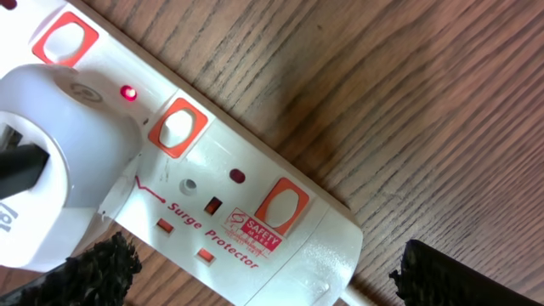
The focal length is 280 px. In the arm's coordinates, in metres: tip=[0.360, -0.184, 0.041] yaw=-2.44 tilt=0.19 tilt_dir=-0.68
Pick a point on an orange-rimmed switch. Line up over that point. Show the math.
Orange-rimmed switch: at (284, 204)
Spot straight below the gripper: (271, 220)
Gap right in the image: about 0.005 m
Gap up in the image: about 0.006 m
Image right, in the arm's axes = (cos(yaw), sin(yaw)) = (cos(-2.44), sin(-2.44)) = (-0.764, -0.645)
Image up, in the arm's axes = (-sin(yaw), cos(yaw)) = (0.645, -0.764)
Move = gap right * image right + gap up * image up = 0.005 * (-0.764, -0.645) + 0.006 * (0.645, -0.764) = (0.000, -0.008) m
New position = tip + move = (0.360, -0.184) + (0.000, -0.008) = (0.360, -0.192) m
Distance to move = sqrt(0.000^2 + (-0.008)^2) = 0.008 m
Lined up to begin with (within 0.02 m)? 0.008 < 0.02, so yes
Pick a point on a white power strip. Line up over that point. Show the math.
White power strip: at (223, 207)
Spot straight below the gripper: (271, 220)
Gap right in the image: about -0.021 m
Gap up in the image: about 0.005 m
Image right, in the arm's axes = (cos(yaw), sin(yaw)) = (cos(-2.44), sin(-2.44)) = (-0.764, -0.645)
Image up, in the arm's axes = (-sin(yaw), cos(yaw)) = (0.645, -0.764)
Move = gap right * image right + gap up * image up = -0.021 * (-0.764, -0.645) + 0.005 * (0.645, -0.764) = (0.019, 0.010) m
New position = tip + move = (0.360, -0.184) + (0.019, 0.010) = (0.379, -0.174) m
Distance to move = sqrt(0.019^2 + 0.010^2) = 0.021 m
Lined up to begin with (within 0.02 m)? 0.021 >= 0.02, so no
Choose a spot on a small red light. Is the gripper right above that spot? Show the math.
Small red light: at (129, 93)
Spot straight below the gripper: (271, 220)
Gap right in the image: about -0.058 m
Gap up in the image: about 0.053 m
Image right, in the arm's axes = (cos(yaw), sin(yaw)) = (cos(-2.44), sin(-2.44)) = (-0.764, -0.645)
Image up, in the arm's axes = (-sin(yaw), cos(yaw)) = (0.645, -0.764)
Move = gap right * image right + gap up * image up = -0.058 * (-0.764, -0.645) + 0.053 * (0.645, -0.764) = (0.078, -0.003) m
New position = tip + move = (0.360, -0.184) + (0.078, -0.003) = (0.438, -0.187) m
Distance to move = sqrt(0.078^2 + (-0.003)^2) = 0.078 m
Lined up (within 0.02 m)? 0.078 >= 0.02, so no
